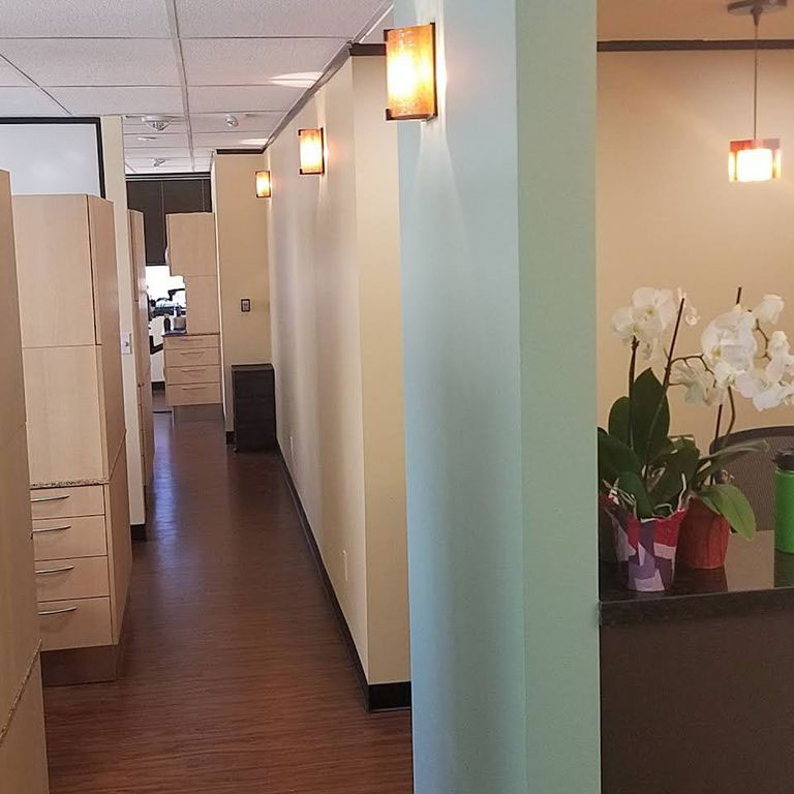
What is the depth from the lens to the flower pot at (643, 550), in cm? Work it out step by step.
Edge pixels: (649, 518), (649, 593)
Real size across the line of sight ≈ 12.6 cm
Size in the image = 593 − 518 = 75 px
Focal length ≈ 1150 px
Depth = focal length × real size / size in the image = 1150 × 12.6 / 75 = 193.2 cm
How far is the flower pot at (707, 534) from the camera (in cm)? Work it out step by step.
Edge pixels: (699, 499), (699, 570)
Real size across the line of sight ≈ 12.5 cm
Size in the image = 570 − 499 = 71 px
Depth = focal length × real size / size in the image = 1150 × 12.5 / 71 = 202.5 cm
